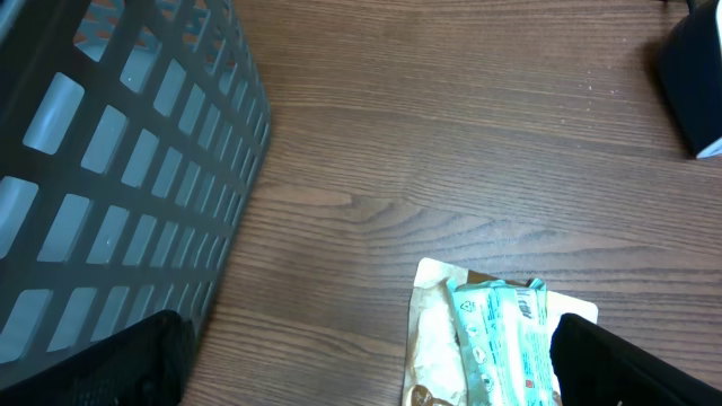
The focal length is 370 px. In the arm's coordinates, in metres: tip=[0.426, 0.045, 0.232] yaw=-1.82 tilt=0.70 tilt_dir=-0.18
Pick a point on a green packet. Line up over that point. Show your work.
Green packet: pixel (500, 309)
Spot straight below the gripper: (376, 306)
Gap right in the image ≈ 0.097 m
Gap up in the image ≈ 0.000 m
Image right, in the arm's axes = (cos(yaw), sin(yaw)) = (cos(-1.82), sin(-1.82)) = (-0.247, -0.969)
Image up, in the arm's axes = (-sin(yaw), cos(yaw)) = (0.969, -0.247)
Move = gap right × image right + gap up × image up = 0.097 × (-0.247, -0.969) + 0.000 × (0.969, -0.247) = (-0.024, -0.094) m
Target = tip + move = (0.426, 0.045) + (-0.024, -0.094) = (0.402, -0.049) m
Length of the move = √((-0.024)² + (-0.094)²) = 0.097 m
Lined up before moving (within 0.02 m)? 0.097 ≥ 0.02, so no
